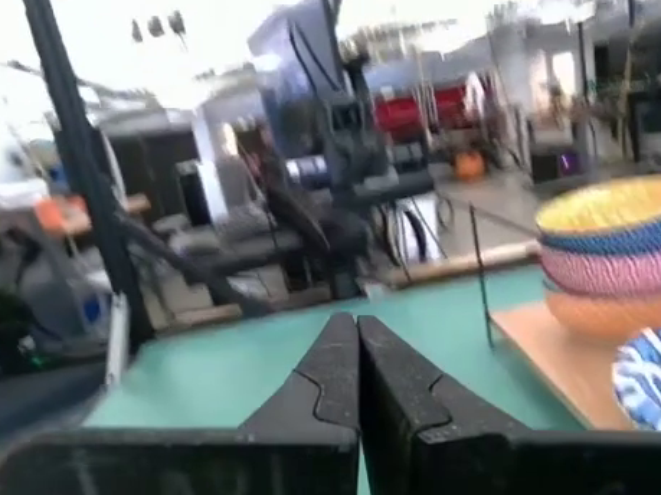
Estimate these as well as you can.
(1) Compare the depth of the surface at column 206, row 246 and the surface at column 422, row 380; which is closer to the camera?
1. the surface at column 206, row 246
2. the surface at column 422, row 380
Solution: 2
(2) Who's farther from the camera here, the surface at column 582, row 409 or the surface at column 556, row 351?
1. the surface at column 556, row 351
2. the surface at column 582, row 409
Solution: 1
(3) the depth at the surface at column 77, row 311?
1. 5.97 meters
2. 3.47 meters
3. 2.01 meters
Solution: 3
(4) How far into the scene is the surface at column 186, row 245, counting from the camera?
1. 8.14 meters
2. 4.33 meters
3. 2.31 meters
4. 1.23 meters
Solution: 4
(5) Please estimate how far the surface at column 556, row 351 lies from the surface at column 582, row 409.
1. 0.04 meters
2. 0.09 meters
Solution: 2
